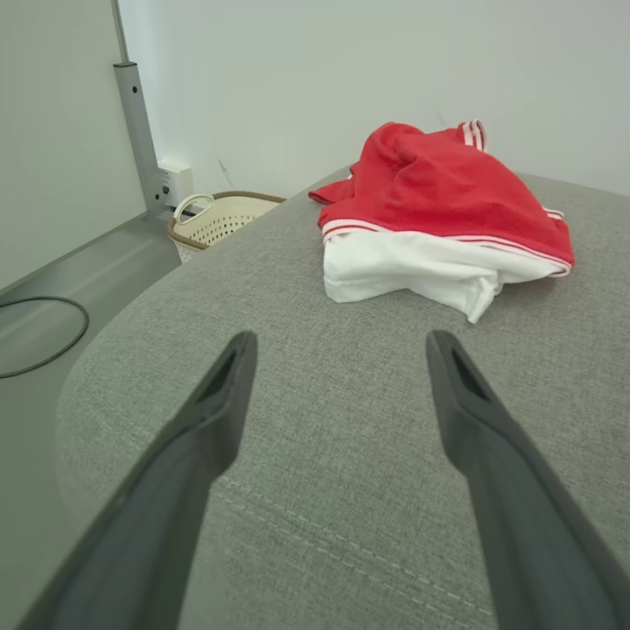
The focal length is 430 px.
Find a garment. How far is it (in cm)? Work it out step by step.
Location: (437, 197)
Endpoints: (323, 240), (540, 205)
Size in the image = √((540 − 323)² + (240 − 205)²) = 220 px
True size ≈ 14.7 cm
Distance = focal length × true size / size in the image = 430 × 14.7 / 220 = 28.7 cm
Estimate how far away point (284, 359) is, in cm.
24.5
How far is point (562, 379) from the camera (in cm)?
22.3
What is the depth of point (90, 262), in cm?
88.3
